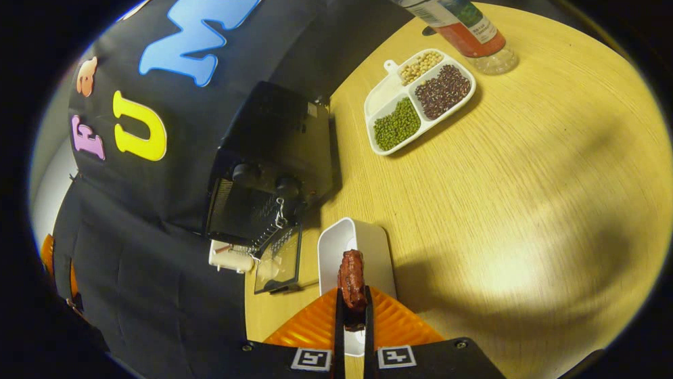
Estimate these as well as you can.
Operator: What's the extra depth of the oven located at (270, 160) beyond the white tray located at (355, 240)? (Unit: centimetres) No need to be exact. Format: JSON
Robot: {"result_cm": 9}
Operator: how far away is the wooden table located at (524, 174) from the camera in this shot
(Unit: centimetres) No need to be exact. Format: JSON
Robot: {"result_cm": 11}
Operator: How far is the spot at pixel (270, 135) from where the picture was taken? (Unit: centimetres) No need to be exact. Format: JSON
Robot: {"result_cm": 30}
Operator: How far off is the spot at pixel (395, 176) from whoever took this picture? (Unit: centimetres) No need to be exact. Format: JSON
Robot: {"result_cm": 24}
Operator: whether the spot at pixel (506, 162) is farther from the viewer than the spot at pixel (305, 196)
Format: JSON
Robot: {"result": false}
